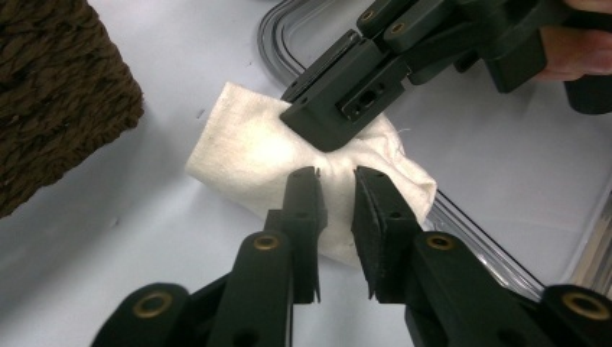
Check: the point at column 110, row 52 nearer than 4 centimeters to camera? no
Depth reading at the point at column 446, row 75? I need it in cm. Round it. Leave out the unit. 17
Distance of the point at column 562, row 135 from the lens? I need it in cm. Round it. Leave out the unit. 17
Give me the range from the camera to the point at column 305, row 236. I need it in cm. Round it. Leave out the unit. 7
Tell me the distance between the camera and the point at column 491, row 106. I need it in cm. Round it. Leave out the unit. 17
